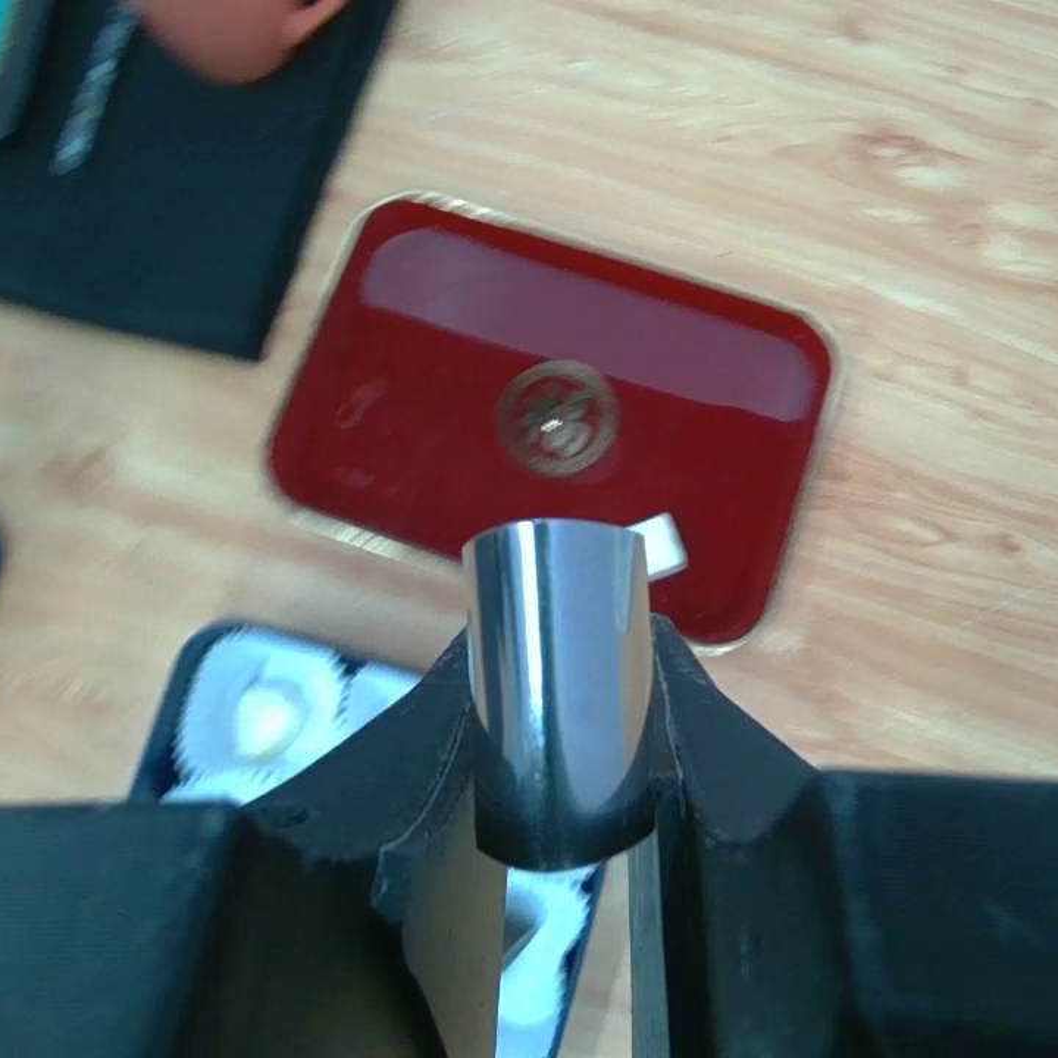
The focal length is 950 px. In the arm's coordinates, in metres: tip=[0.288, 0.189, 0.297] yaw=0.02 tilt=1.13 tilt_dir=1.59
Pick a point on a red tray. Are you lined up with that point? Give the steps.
Red tray: at (540, 379)
Going straight down, the gripper lands at: (559, 634)
Gap right in the image ≈ -0.011 m
Gap up in the image ≈ 0.159 m
Image right, in the arm's axes = (cos(yaw), sin(yaw)) = (cos(0.02), sin(0.02)) = (1.000, 0.020)
Image up, in the arm's axes = (-sin(yaw), cos(yaw)) = (-0.020, 1.000)
Move = gap right × image right + gap up × image up = -0.011 × (1.000, 0.020) + 0.159 × (-0.020, 1.000) = (-0.014, 0.159) m
Goal = tip + move = (0.288, 0.189) + (-0.014, 0.159) = (0.274, 0.348) m
Distance to move = √((-0.014)² + 0.159²) = 0.160 m
Lined up (within 0.02 m)? 0.160 ≥ 0.02, so no
